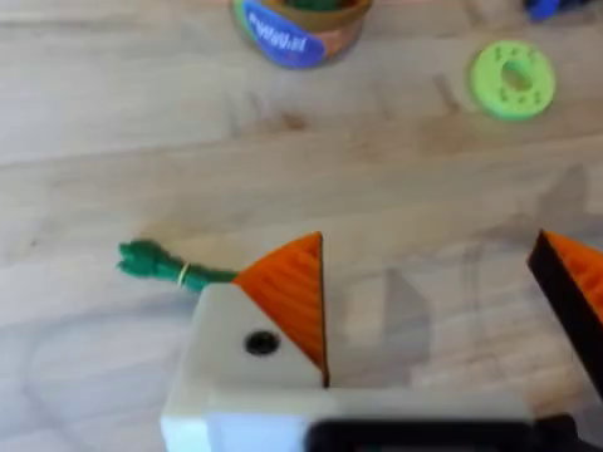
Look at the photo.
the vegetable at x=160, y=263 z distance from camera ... 37.5 centimetres.
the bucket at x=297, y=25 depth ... 37.7 centimetres.
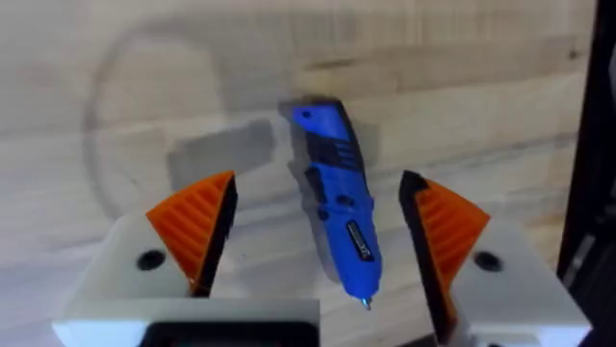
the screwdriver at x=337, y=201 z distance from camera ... 30.4 centimetres.
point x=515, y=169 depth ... 43.2 centimetres.
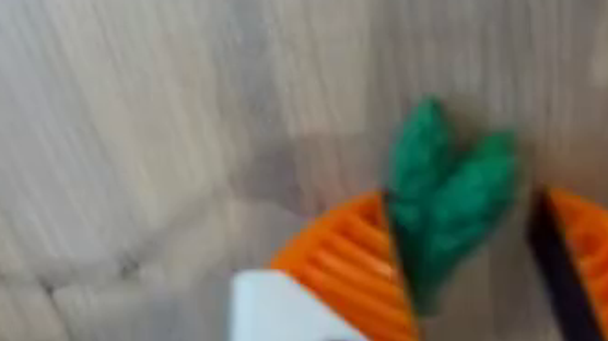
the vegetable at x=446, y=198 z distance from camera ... 18.5 centimetres.
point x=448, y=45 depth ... 17.2 centimetres.
